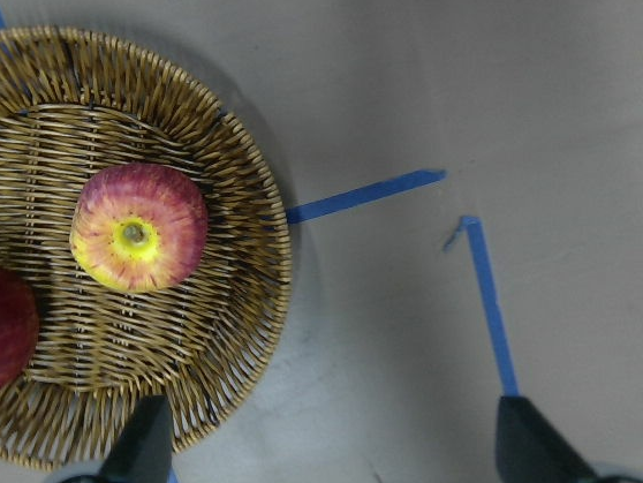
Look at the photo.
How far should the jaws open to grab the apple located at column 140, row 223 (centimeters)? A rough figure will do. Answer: 7 cm
